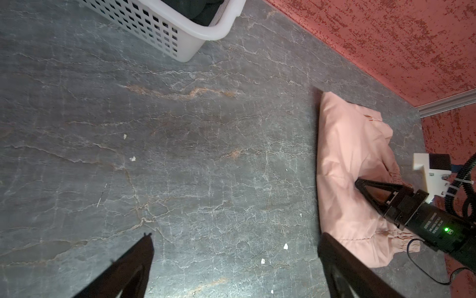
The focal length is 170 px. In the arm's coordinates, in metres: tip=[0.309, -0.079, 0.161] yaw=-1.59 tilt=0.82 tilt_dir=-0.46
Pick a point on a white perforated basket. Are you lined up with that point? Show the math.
White perforated basket: at (149, 19)
Where the gripper would land if it went straight down: (187, 216)
Gap right in the picture ≈ -0.068 m
Gap up in the picture ≈ 0.205 m
Picture right, in the arm's axes = (cos(yaw), sin(yaw)) = (cos(-1.59), sin(-1.59)) = (-0.019, -1.000)
Picture up, in the arm's axes = (-sin(yaw), cos(yaw)) = (1.000, -0.019)
Move = gap right × picture right + gap up × picture up = -0.068 × (-0.019, -1.000) + 0.205 × (1.000, -0.019) = (0.206, 0.064) m
Target = tip + move = (0.309, -0.079) + (0.206, 0.064) = (0.515, -0.015) m
Length of the move = √(0.206² + 0.064²) = 0.216 m
Lined up (within 0.02 m)? 0.216 ≥ 0.02, so no
